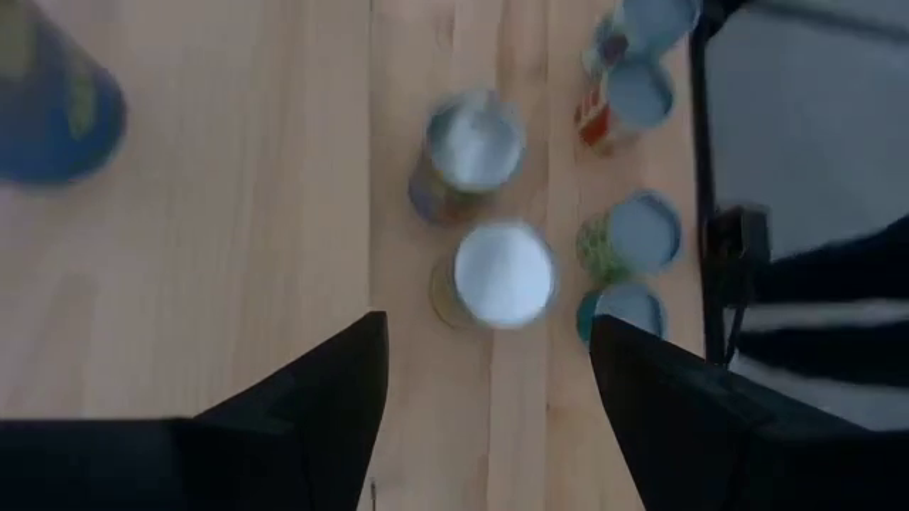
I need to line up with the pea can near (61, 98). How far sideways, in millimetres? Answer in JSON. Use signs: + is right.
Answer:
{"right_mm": -157}
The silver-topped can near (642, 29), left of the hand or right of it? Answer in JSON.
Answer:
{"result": "right"}
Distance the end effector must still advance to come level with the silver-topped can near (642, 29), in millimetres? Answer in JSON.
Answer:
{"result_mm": 303}
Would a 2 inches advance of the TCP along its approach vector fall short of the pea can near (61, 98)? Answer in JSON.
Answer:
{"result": true}
